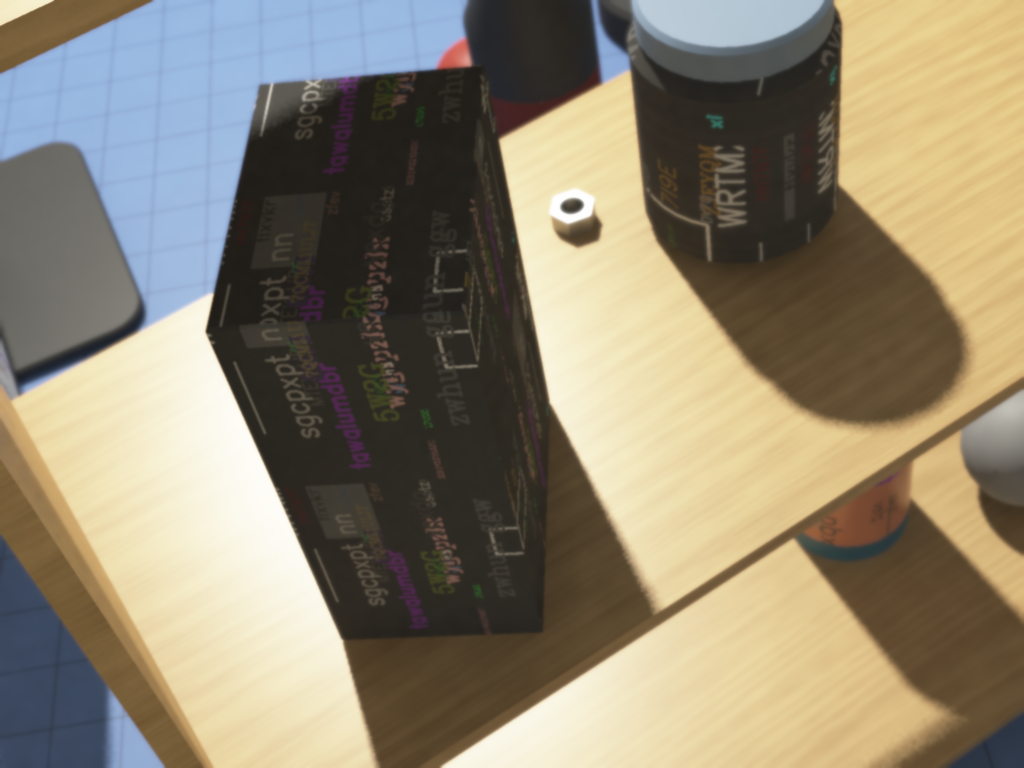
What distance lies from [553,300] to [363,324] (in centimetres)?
21.3

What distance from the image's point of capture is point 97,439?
1.906 feet

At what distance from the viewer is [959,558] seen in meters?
0.830

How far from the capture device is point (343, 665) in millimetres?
504

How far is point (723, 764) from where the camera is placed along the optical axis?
0.774 m

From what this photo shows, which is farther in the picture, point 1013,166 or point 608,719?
point 608,719

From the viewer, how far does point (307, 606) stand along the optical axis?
520mm

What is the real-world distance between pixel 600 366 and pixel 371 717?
0.515 feet

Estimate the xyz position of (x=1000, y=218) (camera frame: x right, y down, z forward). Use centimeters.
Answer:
(18.5, -6.3, 58.7)

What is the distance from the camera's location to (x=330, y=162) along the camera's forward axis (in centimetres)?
42.5

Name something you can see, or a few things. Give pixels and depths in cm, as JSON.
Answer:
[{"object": "box", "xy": [390, 351], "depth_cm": 39.5}]

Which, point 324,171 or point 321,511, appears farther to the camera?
point 321,511

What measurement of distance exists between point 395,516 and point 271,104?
12.4 centimetres

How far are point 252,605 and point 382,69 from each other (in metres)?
0.726

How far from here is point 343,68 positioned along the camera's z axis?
118.6cm

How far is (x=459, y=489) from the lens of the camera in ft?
1.444

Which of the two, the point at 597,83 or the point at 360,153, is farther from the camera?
the point at 597,83

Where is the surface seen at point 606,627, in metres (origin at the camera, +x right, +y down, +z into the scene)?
(0.030, 0.078, 0.499)
